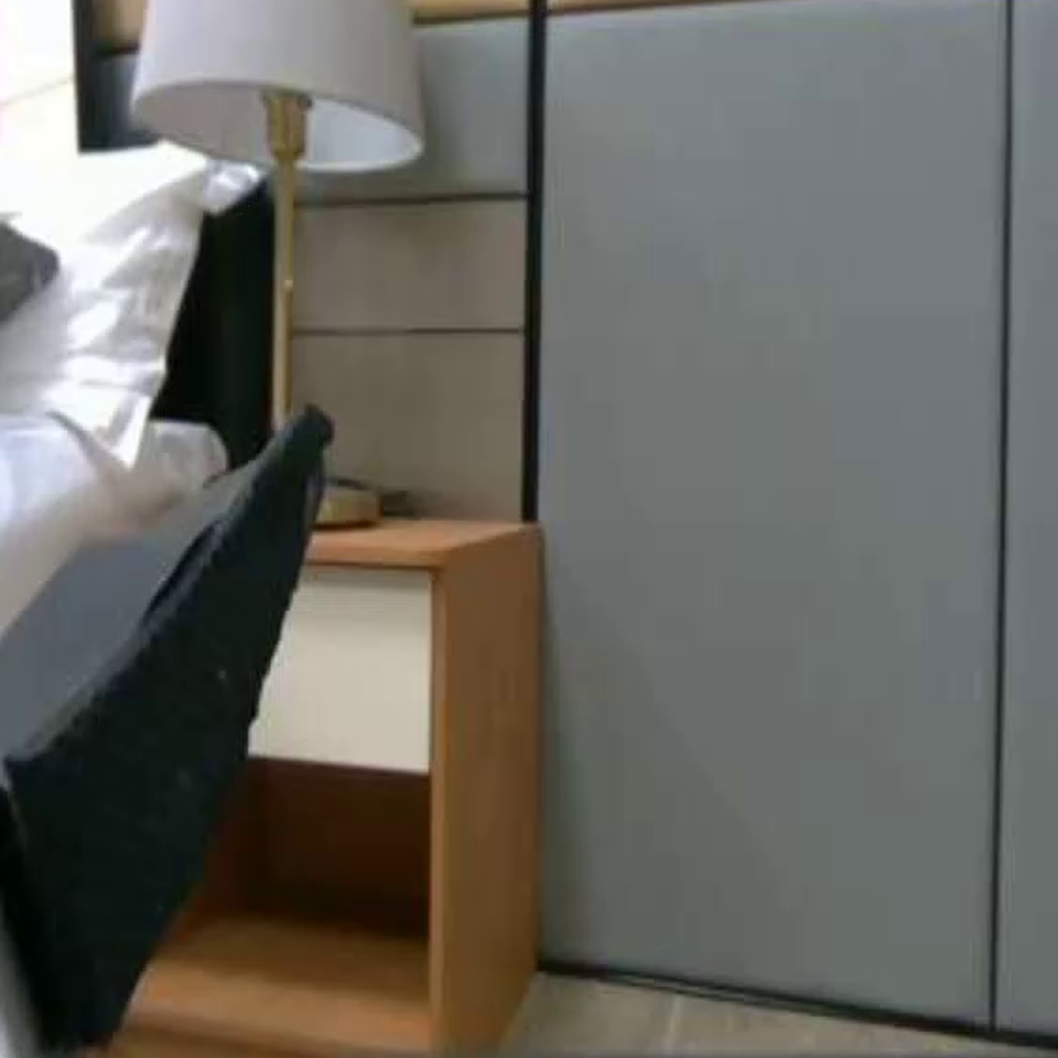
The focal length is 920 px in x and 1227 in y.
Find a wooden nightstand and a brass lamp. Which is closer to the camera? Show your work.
Wooden nightstand: at (356, 923), depth ≈ 108.6 cm
Brass lamp: at (275, 40), depth ≈ 88.8 cm
Depths: 88.8 < 108.6
Closer to the camera: brass lamp
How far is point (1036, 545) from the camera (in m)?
1.026
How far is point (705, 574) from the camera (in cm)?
110.7
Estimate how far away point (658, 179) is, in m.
1.109
